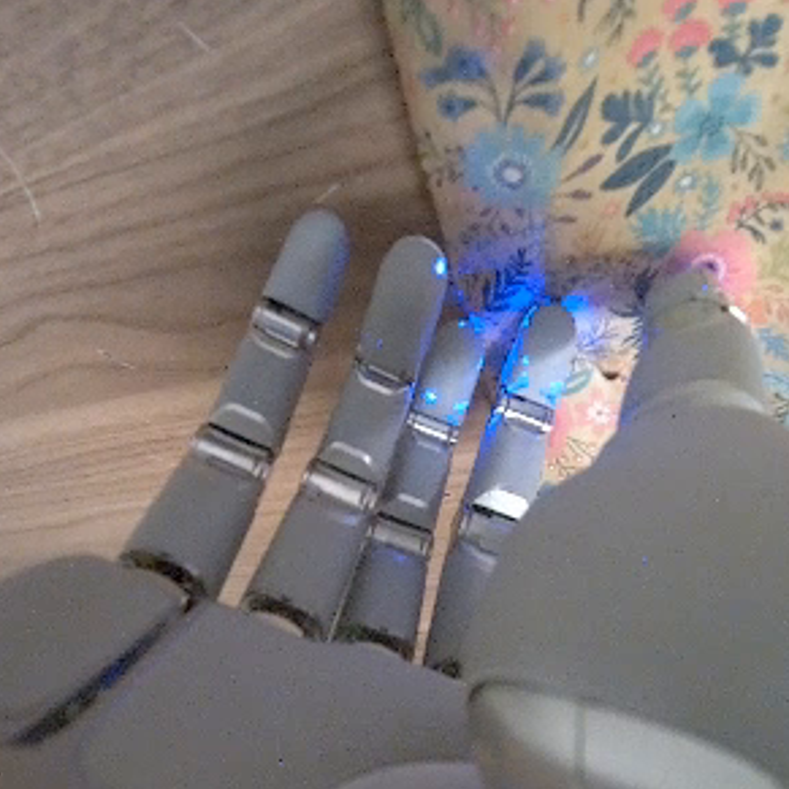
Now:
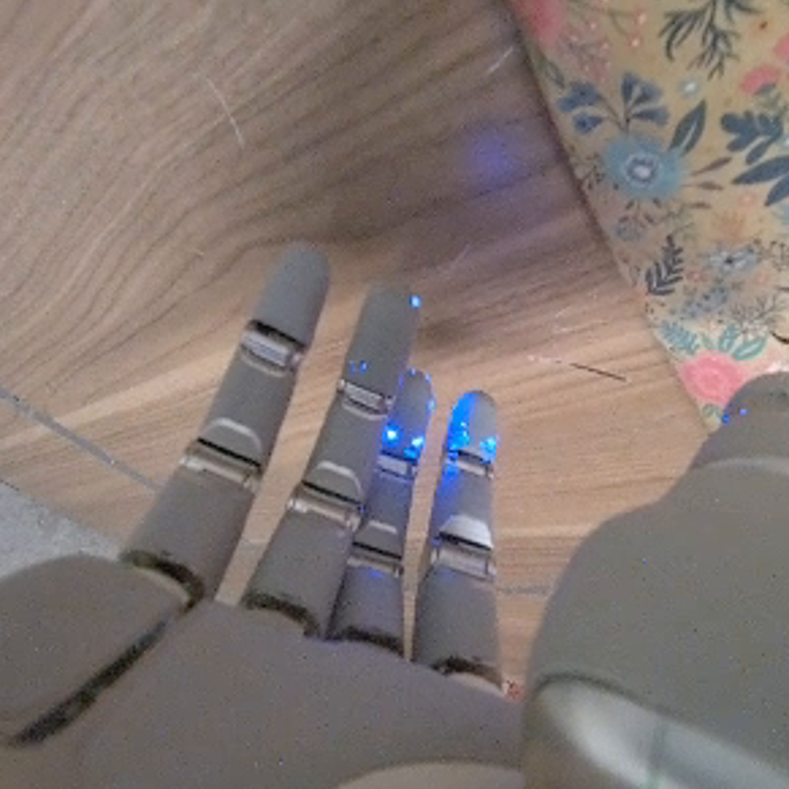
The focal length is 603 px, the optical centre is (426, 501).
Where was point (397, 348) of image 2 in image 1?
moved
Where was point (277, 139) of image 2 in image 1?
[81, 219]
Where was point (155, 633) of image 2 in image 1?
on the gripper
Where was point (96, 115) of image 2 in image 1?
out of view
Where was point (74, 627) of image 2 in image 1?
on the gripper
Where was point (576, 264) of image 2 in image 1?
hidden
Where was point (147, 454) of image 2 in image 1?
out of view
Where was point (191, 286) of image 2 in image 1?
out of view
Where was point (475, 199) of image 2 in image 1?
hidden
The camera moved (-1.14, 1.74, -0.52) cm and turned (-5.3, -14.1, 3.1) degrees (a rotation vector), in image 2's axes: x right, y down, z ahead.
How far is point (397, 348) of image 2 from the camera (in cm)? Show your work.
Match in image 1: it moved, so can't triangulate
Depth ≈ 13.4 cm
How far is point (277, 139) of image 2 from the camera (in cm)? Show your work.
Match in image 1: (81, 219)
Lens distortion: small, but non-square pixels can throw off triangulation
Depth ≈ 17.8 cm
